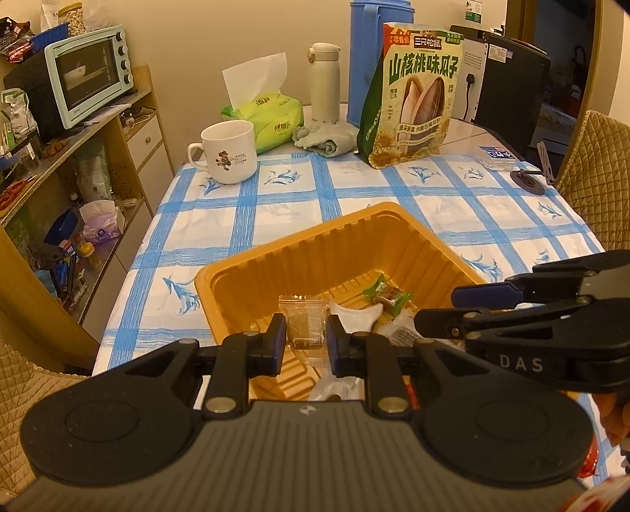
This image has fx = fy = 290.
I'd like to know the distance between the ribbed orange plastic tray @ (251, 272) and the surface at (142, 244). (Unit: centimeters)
21.0 cm
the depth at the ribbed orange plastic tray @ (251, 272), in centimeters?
24.8 cm
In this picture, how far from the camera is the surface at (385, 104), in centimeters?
38.5 cm
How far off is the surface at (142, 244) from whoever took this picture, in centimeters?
35.7 cm
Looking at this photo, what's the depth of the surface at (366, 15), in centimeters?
37.1 cm
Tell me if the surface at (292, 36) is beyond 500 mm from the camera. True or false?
true
